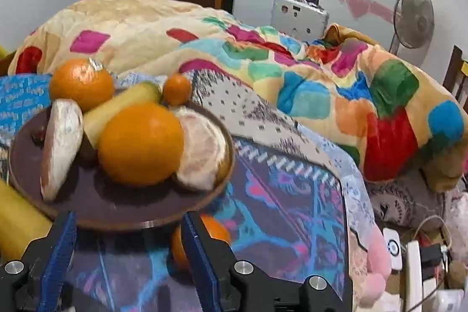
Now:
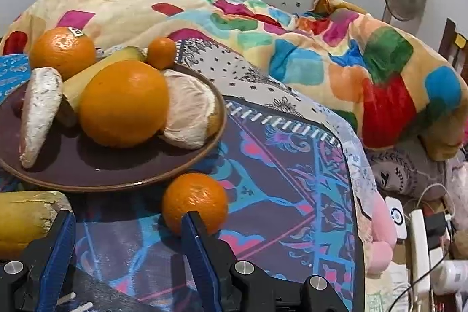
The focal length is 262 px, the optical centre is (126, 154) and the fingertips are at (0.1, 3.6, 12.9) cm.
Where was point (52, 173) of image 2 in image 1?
[70, 206]
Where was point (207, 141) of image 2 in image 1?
[216, 185]
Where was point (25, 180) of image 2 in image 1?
[43, 210]
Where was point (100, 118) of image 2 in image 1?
[117, 157]
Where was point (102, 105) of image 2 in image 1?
[120, 145]
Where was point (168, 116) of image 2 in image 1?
[181, 159]
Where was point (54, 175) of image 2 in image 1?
[72, 208]
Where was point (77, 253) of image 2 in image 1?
[92, 282]
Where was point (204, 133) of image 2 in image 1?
[214, 178]
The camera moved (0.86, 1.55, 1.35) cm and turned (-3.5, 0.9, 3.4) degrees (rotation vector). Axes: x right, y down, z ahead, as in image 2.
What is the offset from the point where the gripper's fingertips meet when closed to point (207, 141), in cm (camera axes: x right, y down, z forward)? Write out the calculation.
Same point in image 1: (216, 185)
Lens distortion: too large to triangulate
Depth by eye ≈ 16.4 cm
Right of the camera ≈ 5.3 cm
Down from the camera ≈ -0.9 cm
From the fingertips = (right, down, depth) − fingertips = (5.3, -0.9, 16.4) − (0.1, 3.6, 12.9) = (5.2, -4.5, 3.5) cm
Between the fingers? no
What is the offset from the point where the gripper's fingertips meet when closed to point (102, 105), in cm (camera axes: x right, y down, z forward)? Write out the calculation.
Same point in image 1: (120, 145)
Lens distortion: too large to triangulate
Depth by eye ≈ 15.5 cm
Right of the camera = (x − centre x) × depth ÷ focal length = (102 − 126) × 15.5 ÷ 262 = -1.4 cm
Down from the camera = (y − centre y) × depth ÷ focal length = (105 − 154) × 15.5 ÷ 262 = -2.9 cm
From the fingertips = (right, down, depth) − fingertips = (-1.4, -2.9, 15.5) − (0.1, 3.6, 12.9) = (-1.5, -6.5, 2.6) cm
Between the fingers? no
